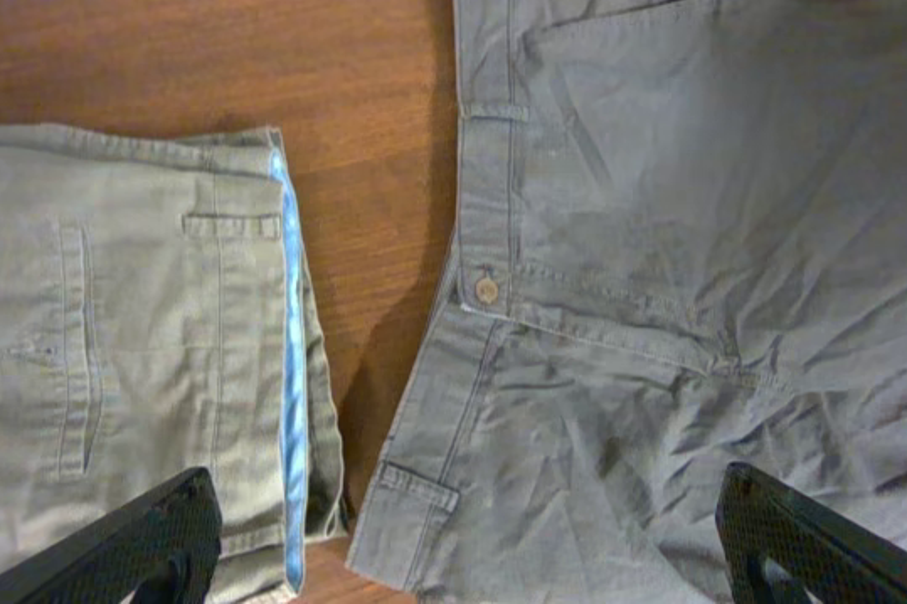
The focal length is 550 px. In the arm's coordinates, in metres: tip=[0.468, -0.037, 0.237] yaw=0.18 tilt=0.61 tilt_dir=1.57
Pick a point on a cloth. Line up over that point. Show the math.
Cloth: pixel (724, 290)
Going straight down, the gripper lands at: (422, 413)
Gap right in the image ≈ 0.204 m
Gap up in the image ≈ 0.084 m
Image right, in the arm's axes = (cos(yaw), sin(yaw)) = (cos(0.18), sin(0.18)) = (0.984, 0.179)
Image up, in the arm's axes = (-sin(yaw), cos(yaw)) = (-0.179, 0.984)
Move = gap right · image right + gap up · image up = 0.204 · (0.984, 0.179) + 0.084 · (-0.179, 0.984) = (0.186, 0.119) m
Goal = tip + move = (0.468, -0.037) + (0.186, 0.119) = (0.654, 0.082) m
Distance to move = √(0.186² + 0.119²) = 0.221 m
Lined up before the move (within 0.02 m)? 0.221 ≥ 0.02, so no
